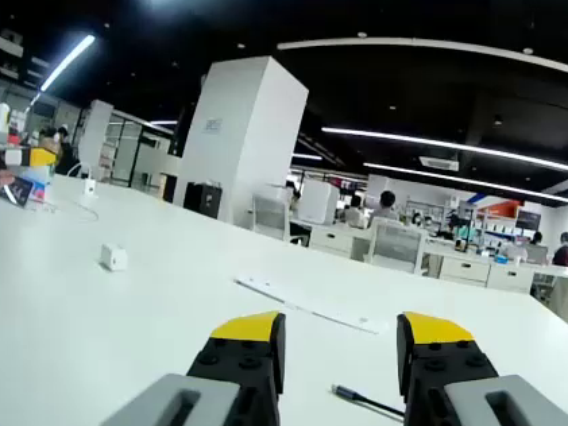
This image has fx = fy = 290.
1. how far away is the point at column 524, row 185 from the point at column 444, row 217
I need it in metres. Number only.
1.85
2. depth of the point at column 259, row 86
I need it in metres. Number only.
3.16
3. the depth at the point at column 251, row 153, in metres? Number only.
3.31
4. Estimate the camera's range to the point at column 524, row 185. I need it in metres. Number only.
3.95
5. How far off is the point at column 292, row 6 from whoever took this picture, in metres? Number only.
2.28
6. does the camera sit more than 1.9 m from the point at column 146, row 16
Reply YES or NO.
YES.
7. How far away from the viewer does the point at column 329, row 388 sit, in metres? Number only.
0.25
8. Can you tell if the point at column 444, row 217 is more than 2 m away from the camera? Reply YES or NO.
YES.
